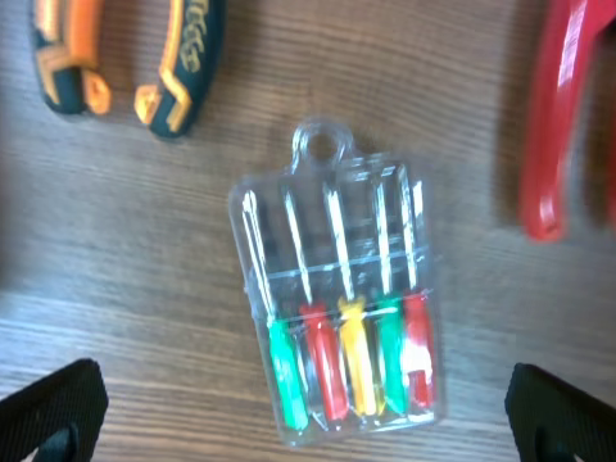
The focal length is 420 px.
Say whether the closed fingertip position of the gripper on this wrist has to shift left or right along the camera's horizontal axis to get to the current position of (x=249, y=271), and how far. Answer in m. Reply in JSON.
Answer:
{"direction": "left", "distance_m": 0.023}

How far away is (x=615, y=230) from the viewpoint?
0.164 meters

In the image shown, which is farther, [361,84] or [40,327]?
[40,327]

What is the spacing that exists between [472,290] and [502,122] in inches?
2.73

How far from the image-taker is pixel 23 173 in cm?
15.6

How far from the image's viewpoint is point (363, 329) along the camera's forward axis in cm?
17.7

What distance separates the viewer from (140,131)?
15.3 cm

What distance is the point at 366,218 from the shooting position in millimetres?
165

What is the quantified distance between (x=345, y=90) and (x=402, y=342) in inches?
4.14

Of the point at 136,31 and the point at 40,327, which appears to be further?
the point at 40,327

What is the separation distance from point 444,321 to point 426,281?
0.069ft

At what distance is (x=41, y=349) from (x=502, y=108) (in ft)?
0.696

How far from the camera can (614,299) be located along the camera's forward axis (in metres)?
0.180

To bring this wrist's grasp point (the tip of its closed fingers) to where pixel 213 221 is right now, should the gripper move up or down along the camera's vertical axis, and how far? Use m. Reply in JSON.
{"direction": "up", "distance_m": 0.038}

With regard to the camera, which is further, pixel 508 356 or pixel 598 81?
pixel 508 356

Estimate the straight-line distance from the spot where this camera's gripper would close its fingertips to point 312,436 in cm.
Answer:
11.9

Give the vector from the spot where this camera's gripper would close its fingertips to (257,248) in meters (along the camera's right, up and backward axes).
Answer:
(-0.020, 0.028, -0.073)

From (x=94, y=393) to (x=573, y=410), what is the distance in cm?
9.5

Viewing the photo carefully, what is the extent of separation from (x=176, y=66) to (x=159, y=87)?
0.038ft

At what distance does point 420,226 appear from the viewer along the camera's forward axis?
0.167 m

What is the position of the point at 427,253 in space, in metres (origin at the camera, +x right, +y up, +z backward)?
(0.049, -0.009, -0.171)

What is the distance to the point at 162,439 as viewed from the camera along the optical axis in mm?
194

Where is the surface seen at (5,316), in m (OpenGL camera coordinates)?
(-0.126, -0.036, -0.172)

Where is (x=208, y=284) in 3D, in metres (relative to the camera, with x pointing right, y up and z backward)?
(-0.041, -0.022, -0.171)

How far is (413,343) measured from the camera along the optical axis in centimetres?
17.8
